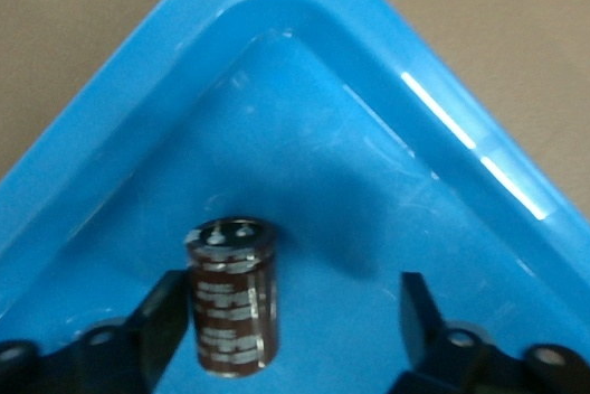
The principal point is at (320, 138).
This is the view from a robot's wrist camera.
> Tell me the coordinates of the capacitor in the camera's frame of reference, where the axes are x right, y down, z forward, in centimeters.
-2.6, 4.7, 12.9
